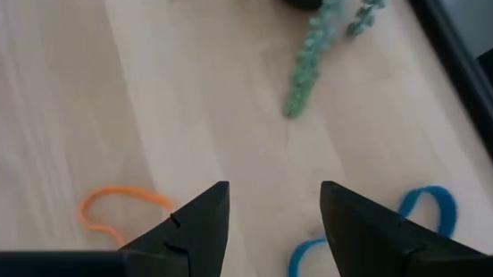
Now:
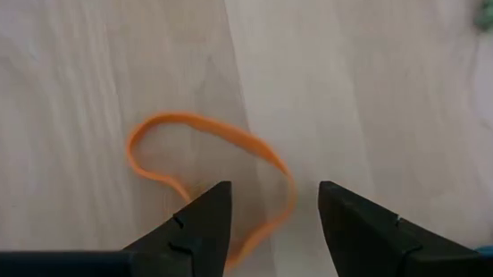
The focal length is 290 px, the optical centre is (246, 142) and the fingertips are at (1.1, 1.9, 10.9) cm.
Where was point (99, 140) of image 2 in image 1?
[62, 209]
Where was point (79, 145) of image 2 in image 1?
[48, 213]
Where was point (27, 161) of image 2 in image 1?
[12, 227]
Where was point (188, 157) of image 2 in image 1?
[120, 215]
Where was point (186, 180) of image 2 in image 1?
[120, 229]
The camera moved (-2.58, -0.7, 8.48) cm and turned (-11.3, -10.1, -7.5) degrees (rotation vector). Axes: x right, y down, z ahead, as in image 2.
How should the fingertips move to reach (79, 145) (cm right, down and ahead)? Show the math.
In image 1: (48, 213)
Lens distortion: small
With the camera's turn undone = (48, 213) rotated by (11.3, 10.1, 7.5) degrees = (115, 130)
Disparity in x = 115 - 79 = 36 px
Pixels from centre = 115 - 246 = -131 px
Depth = (focal length * move right - pixels from centre * move ahead) / disparity = (290 * (-2.58) - (-131) * 8.48) / 36 = (-748.2 - (-1110.88)) / 36 = 362.68 / 36 = 10.1 cm
Right of the camera = (x - centre x) * depth / focal length = (79 - 246) * 10.1 / 290 = -5.8 cm
Down from the camera = (y - centre y) * depth / focal length = (145 - 142) * 10.1 / 290 = 0.1 cm
Offset = (right, down, depth) - fingertips = (-5.8, 0.1, 10.1) - (1.1, 1.9, 10.9) = (-6.9, -1.8, -0.8) cm
Between the fingers? no
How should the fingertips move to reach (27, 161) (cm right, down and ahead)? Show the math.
In image 1: (12, 227)
Lens distortion: small
With the camera's turn undone = (12, 227) rotated by (11.3, 10.1, 7.5) degrees = (87, 138)
Disparity in x = 87 - 27 = 60 px
Pixels from centre = 87 - 246 = -159 px
Depth = (focal length * move right - pixels from centre * move ahead) / disparity = (290 * (-2.58) - (-159) * 8.48) / 60 = (-748.2 - (-1348.32)) / 60 = 600.12 / 60 = 10.0 cm
Right of the camera = (x - centre x) * depth / focal length = (27 - 246) * 10.0 / 290 = -7.6 cm
Down from the camera = (y - centre y) * depth / focal length = (161 - 142) * 10.0 / 290 = 0.7 cm
Offset = (right, down, depth) - fingertips = (-7.6, 0.7, 10.0) - (1.1, 1.9, 10.9) = (-8.7, -1.2, -0.9) cm
Between the fingers? no
